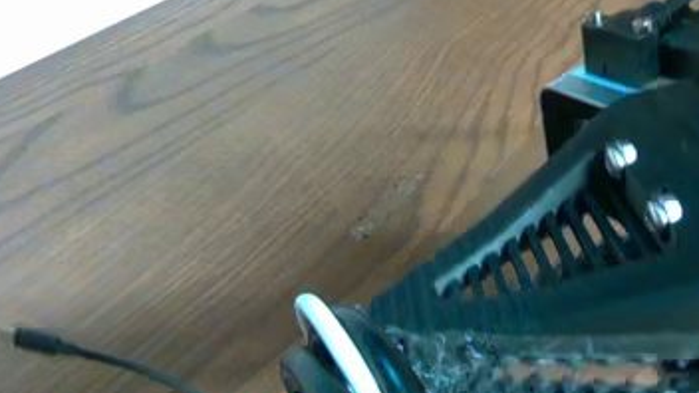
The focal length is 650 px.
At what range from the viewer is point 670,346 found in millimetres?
98

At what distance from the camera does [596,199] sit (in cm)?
12.8

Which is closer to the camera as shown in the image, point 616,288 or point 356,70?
point 616,288

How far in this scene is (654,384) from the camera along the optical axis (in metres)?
0.114

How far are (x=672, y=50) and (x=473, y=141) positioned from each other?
0.356m

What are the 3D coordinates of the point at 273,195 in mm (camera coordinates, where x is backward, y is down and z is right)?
(-475, 0, -53)

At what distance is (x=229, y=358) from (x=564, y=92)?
0.885 feet

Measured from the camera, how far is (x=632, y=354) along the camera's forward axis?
0.336 feet

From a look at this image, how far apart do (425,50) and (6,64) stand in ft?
1.122

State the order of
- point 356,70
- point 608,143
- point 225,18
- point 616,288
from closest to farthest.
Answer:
1. point 616,288
2. point 608,143
3. point 356,70
4. point 225,18

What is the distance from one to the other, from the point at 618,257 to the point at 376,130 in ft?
1.383

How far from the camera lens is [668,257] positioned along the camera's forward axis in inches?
4.00

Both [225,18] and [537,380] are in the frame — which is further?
[225,18]

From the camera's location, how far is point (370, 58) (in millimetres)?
594

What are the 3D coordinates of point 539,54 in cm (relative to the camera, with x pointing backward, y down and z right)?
(-61.9, -13.8, 18.5)

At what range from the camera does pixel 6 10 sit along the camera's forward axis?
523 millimetres

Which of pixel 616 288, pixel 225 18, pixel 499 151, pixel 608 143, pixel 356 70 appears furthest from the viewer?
pixel 225 18

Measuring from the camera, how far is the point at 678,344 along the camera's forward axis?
9.7 cm

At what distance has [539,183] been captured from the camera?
0.131 m

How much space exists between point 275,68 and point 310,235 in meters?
0.186

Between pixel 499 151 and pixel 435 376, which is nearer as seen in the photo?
pixel 435 376

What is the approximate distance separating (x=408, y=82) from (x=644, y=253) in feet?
1.562

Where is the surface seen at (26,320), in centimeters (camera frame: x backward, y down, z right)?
(-40.0, 7.3, -18.7)
